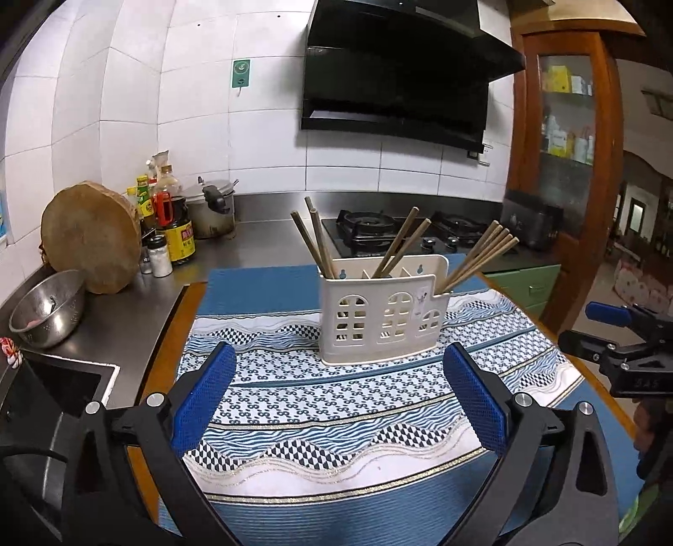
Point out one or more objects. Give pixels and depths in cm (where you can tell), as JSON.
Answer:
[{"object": "range hood", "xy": [400, 72], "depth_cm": 81.7}, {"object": "round wooden chopping block", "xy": [91, 242]}, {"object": "counter", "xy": [136, 322], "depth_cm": 42.5}, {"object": "blue patterned cloth", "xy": [345, 403], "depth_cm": 30.7}]

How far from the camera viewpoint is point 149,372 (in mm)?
324

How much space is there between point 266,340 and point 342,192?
0.84 metres

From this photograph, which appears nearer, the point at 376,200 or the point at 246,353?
the point at 246,353

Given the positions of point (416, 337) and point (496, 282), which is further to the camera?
point (496, 282)

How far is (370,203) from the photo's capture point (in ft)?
3.73

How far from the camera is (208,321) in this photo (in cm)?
43.1

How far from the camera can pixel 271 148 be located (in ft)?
3.13

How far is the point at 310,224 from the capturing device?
3.385ft

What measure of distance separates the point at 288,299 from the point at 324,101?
0.79 m

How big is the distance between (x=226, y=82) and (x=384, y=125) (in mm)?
685

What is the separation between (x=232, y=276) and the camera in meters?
0.56

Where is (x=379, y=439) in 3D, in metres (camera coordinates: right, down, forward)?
(0.048, 0.201, 0.261)

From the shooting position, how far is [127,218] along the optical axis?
43.7 cm

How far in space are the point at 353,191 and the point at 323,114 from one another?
1.197ft

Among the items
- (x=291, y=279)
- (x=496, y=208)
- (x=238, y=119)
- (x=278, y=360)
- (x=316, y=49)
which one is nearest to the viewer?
(x=278, y=360)

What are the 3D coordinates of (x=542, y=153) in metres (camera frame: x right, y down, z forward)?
(1.135, -0.657, 1.000)

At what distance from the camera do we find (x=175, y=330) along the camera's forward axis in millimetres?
409
